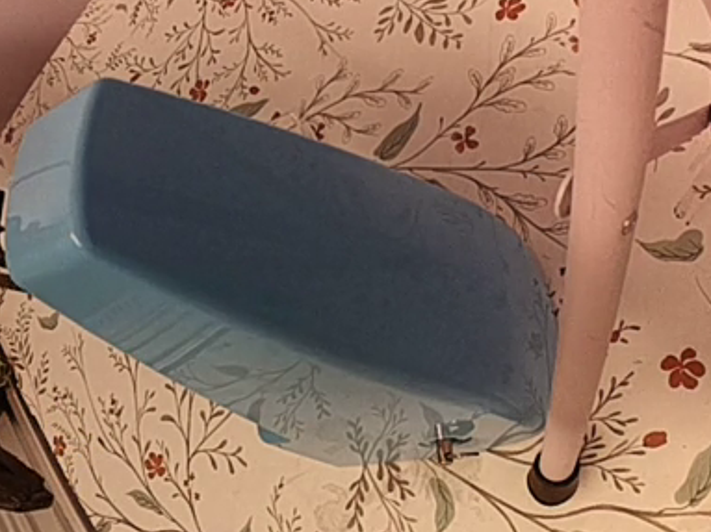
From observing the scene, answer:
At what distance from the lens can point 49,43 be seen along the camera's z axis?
589 mm

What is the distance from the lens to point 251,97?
37.5cm

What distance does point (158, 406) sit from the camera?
0.340 m

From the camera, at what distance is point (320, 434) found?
20.6 centimetres

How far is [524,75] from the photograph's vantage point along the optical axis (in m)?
0.292

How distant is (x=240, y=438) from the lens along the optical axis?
30.8cm

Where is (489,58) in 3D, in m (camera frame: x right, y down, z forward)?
(0.068, -0.104, 0.303)

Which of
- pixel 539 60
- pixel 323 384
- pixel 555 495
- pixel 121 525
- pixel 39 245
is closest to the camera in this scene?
pixel 39 245

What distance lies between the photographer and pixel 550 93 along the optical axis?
0.282 metres

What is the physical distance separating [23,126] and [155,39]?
17.2cm

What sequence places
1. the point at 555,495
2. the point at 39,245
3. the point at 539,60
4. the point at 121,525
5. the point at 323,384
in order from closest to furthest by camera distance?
1. the point at 39,245
2. the point at 323,384
3. the point at 555,495
4. the point at 539,60
5. the point at 121,525

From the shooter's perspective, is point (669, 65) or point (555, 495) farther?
point (669, 65)

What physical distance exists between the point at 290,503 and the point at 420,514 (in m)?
0.066

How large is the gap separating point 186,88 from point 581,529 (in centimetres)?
35.6

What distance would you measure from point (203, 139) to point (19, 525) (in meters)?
0.381

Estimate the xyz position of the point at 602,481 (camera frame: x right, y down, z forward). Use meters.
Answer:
(0.097, 0.083, 0.225)

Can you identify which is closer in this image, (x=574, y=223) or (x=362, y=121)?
(x=574, y=223)

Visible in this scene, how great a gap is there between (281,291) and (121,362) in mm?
271

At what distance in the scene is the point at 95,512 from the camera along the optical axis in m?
0.341

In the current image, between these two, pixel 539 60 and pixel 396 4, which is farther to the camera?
pixel 396 4

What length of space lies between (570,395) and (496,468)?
0.323ft

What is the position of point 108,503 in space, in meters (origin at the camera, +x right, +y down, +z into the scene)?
(-0.146, 0.141, 0.338)

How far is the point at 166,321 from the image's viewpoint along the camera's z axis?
0.398 ft
